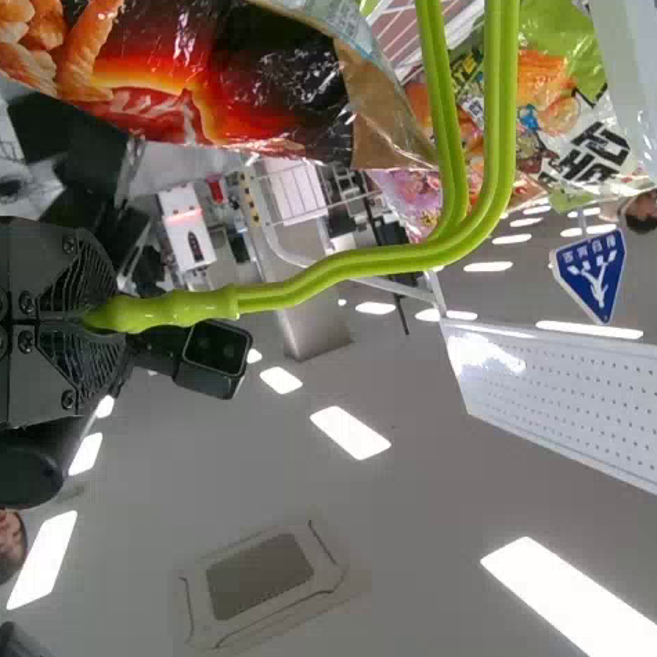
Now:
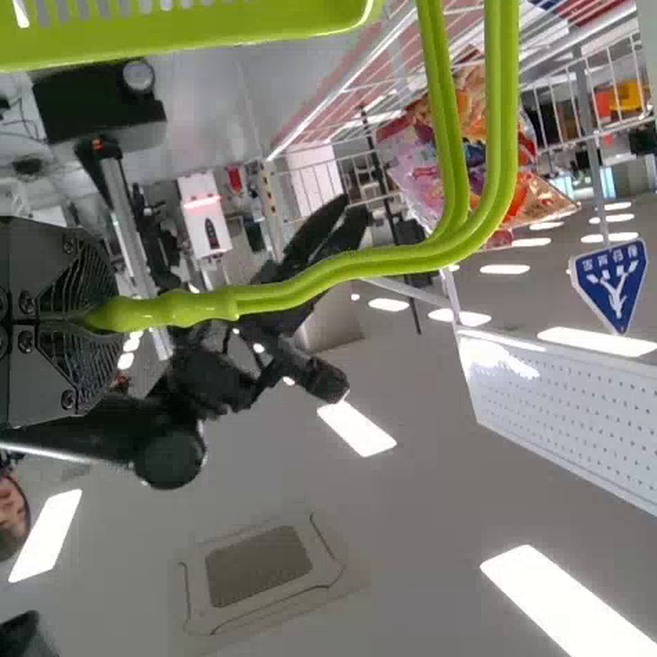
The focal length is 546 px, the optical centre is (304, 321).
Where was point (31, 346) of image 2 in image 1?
on the gripper
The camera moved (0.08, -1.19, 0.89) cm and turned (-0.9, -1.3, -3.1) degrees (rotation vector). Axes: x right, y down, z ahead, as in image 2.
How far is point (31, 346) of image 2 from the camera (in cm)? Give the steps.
Match in image 1: it moves with the camera, so can't triangulate
Depth by eye ≈ 16.7 cm
